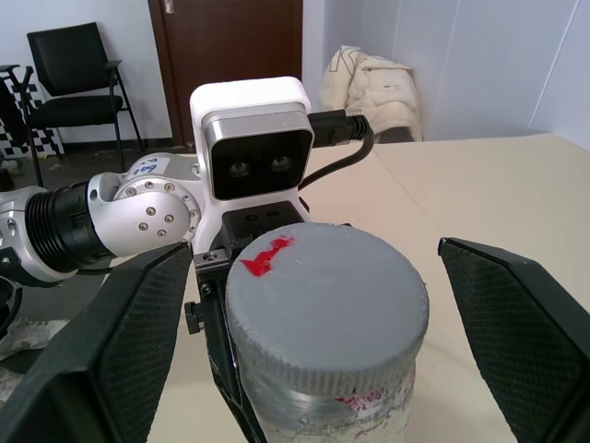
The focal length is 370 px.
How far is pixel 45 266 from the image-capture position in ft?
0.765

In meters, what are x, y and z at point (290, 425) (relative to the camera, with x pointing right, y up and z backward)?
(0.000, -0.046, -0.081)

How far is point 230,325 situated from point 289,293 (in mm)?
15

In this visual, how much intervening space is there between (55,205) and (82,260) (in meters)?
0.040

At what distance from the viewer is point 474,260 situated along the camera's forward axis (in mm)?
85

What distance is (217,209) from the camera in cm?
17.1

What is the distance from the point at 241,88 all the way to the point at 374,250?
0.087 meters

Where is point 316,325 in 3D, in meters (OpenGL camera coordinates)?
(0.005, -0.022, -0.075)

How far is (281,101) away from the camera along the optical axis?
14.3 cm

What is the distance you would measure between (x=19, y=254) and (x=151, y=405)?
0.686 feet

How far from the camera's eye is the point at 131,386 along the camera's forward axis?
0.209 ft

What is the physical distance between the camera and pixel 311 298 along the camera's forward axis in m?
0.080

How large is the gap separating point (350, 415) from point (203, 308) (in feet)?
0.274

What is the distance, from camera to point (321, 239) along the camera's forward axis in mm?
95

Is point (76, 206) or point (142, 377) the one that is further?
point (76, 206)

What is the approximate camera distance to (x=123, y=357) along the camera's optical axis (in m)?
0.062

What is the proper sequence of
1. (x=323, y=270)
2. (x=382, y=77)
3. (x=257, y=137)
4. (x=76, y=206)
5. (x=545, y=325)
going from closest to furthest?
(x=545, y=325) → (x=323, y=270) → (x=257, y=137) → (x=76, y=206) → (x=382, y=77)

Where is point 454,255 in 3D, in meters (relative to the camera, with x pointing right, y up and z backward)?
(0.042, -0.009, -0.094)

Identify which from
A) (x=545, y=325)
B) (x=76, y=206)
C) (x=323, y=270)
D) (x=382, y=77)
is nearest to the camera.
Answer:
(x=545, y=325)

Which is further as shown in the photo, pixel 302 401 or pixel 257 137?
pixel 257 137

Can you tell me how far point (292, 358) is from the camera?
69mm

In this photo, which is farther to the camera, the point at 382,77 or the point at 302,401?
the point at 382,77

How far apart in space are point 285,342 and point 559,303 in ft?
0.166
